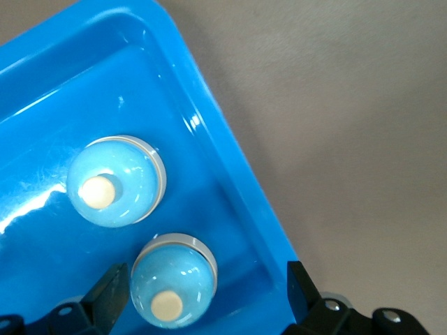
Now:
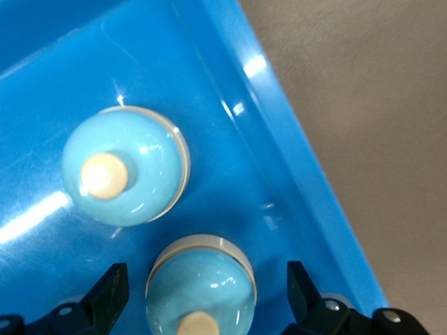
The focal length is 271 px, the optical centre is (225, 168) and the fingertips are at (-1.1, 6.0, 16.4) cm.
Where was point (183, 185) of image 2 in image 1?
[160, 195]
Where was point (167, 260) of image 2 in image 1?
[148, 252]
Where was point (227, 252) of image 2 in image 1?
[194, 248]
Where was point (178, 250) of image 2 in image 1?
[157, 245]
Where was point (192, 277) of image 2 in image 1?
[166, 265]
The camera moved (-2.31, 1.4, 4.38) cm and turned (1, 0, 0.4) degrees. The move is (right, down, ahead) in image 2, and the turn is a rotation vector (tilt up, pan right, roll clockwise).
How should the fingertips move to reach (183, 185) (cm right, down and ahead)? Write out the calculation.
Same point in image 1: (160, 195)
Lens distortion: small
Without the rotation = (160, 195) rotated by (-1, 0, -0.4) degrees = (160, 200)
Shift in x = 160 - 183 = -23 px
Pixels from centre = 160 - 225 = -65 px
Depth = (focal length · move right - pixels from centre · move ahead) / shift = (271 · (-2.31) - (-65) · 4.38) / (-23) = (-626.01 - (-284.7)) / (-23) = -341.31 / (-23) = 14.8 cm
Right of the camera = (x - centre x) · depth / focal length = (183 - 225) · 14.8 / 271 = -2.3 cm
Down from the camera = (y - centre y) · depth / focal length = (185 - 168) · 14.8 / 271 = 0.9 cm
From the fingertips = (right, down, depth) - fingertips = (-2.3, 0.9, 14.8) - (-1.1, 6.0, 16.4) = (-1.2, -5.1, -1.6) cm
Between the fingers? no
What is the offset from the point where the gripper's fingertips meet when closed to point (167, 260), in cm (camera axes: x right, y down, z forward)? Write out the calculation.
Same point in image 1: (148, 252)
Lens distortion: small
Without the rotation = (148, 252) rotated by (-1, 0, -0.4) degrees = (148, 258)
Shift in x = 148 - 167 = -19 px
Pixels from centre = 148 - 225 = -77 px
Depth = (focal length · move right - pixels from centre · move ahead) / shift = (271 · (-2.31) - (-77) · 4.38) / (-19) = (-626.01 - (-337.26)) / (-19) = -288.75 / (-19) = 15.2 cm
Right of the camera = (x - centre x) · depth / focal length = (167 - 225) · 15.2 / 271 = -3.3 cm
Down from the camera = (y - centre y) · depth / focal length = (260 - 168) · 15.2 / 271 = 5.2 cm
From the fingertips = (right, down, depth) - fingertips = (-3.3, 5.2, 15.2) - (-1.1, 6.0, 16.4) = (-2.2, -0.8, -1.2) cm
Between the fingers? maybe
